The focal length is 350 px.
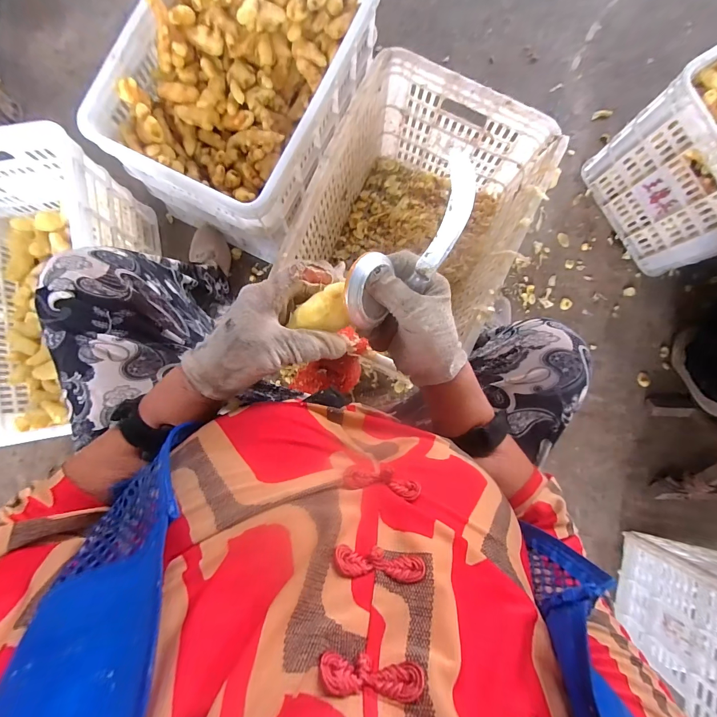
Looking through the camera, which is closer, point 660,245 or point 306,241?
point 306,241

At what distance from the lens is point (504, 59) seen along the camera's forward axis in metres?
0.92

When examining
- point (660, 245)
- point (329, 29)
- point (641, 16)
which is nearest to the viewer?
point (329, 29)

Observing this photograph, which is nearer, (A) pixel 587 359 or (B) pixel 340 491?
(B) pixel 340 491

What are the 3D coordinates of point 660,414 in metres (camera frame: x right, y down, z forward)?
(0.705, 0.131, 0.819)

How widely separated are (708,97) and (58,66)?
168.2 centimetres

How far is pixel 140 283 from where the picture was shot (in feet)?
1.43

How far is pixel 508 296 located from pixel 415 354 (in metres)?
0.68

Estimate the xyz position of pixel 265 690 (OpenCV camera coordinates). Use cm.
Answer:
(-3.8, 13.6, 14.3)

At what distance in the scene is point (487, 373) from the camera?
0.42m

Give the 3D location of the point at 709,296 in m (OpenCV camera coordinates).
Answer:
(0.853, -0.151, 0.852)

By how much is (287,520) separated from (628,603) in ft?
3.06

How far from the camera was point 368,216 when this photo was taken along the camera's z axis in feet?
2.95

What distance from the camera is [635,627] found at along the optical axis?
2.358ft

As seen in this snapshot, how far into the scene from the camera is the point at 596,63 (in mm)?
898

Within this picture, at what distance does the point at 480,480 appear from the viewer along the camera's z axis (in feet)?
0.90

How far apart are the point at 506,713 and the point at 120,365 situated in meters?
0.44

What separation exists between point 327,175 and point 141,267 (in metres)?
0.35

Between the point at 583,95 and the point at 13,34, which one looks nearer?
the point at 583,95

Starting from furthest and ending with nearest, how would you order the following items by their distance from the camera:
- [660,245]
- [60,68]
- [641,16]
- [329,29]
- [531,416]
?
[60,68] > [641,16] > [660,245] > [329,29] > [531,416]

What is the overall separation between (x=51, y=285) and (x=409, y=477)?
1.458 feet

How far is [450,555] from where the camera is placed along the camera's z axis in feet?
0.68

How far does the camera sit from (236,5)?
2.102ft
